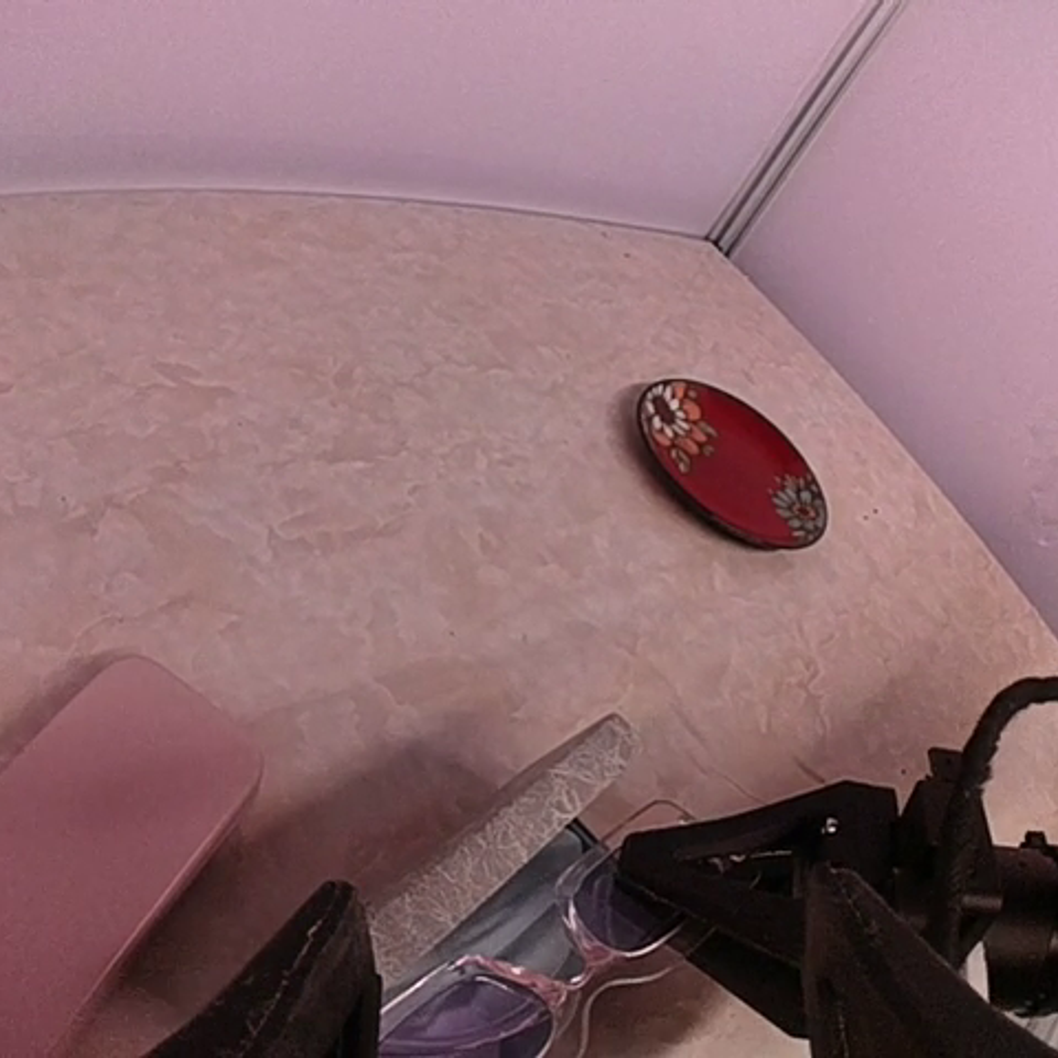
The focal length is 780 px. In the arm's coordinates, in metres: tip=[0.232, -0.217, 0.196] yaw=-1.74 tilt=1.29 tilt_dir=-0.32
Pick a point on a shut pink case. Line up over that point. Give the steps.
Shut pink case: pixel (49, 849)
Where the gripper would land: (324, 1044)
Offset right in the image ≈ -0.100 m
Offset up in the image ≈ 0.034 m
Image right, in the arm's axes = (cos(yaw), sin(yaw)) = (cos(-1.74), sin(-1.74)) = (-0.168, -0.986)
Image up, in the arm's axes = (-sin(yaw), cos(yaw)) = (0.986, -0.168)
Move = offset right · image right + offset up · image up = -0.100 · (-0.168, -0.986) + 0.034 · (0.986, -0.168) = (0.050, 0.093) m
New position = tip + move = (0.232, -0.217) + (0.050, 0.093) = (0.282, -0.124) m
Distance to move = √(0.050² + 0.093²) = 0.106 m
Lined up before the move (within 0.02 m)? 0.106 ≥ 0.02, so no
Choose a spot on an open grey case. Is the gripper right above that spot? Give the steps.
Open grey case: pixel (501, 827)
Where the gripper would land: (324, 1044)
Offset right in the image ≈ 0.027 m
Offset up in the image ≈ 0.059 m
Image right, in the arm's axes = (cos(yaw), sin(yaw)) = (cos(-1.74), sin(-1.74)) = (-0.168, -0.986)
Image up, in the arm's axes = (-sin(yaw), cos(yaw)) = (0.986, -0.168)
Move = offset right · image right + offset up · image up = 0.027 · (-0.168, -0.986) + 0.059 · (0.986, -0.168) = (0.054, -0.037) m
New position = tip + move = (0.232, -0.217) + (0.054, -0.037) = (0.286, -0.254) m
Distance to move = √(0.054² + (-0.037)²) = 0.065 m
Lined up (within 0.02 m)? 0.065 ≥ 0.02, so no
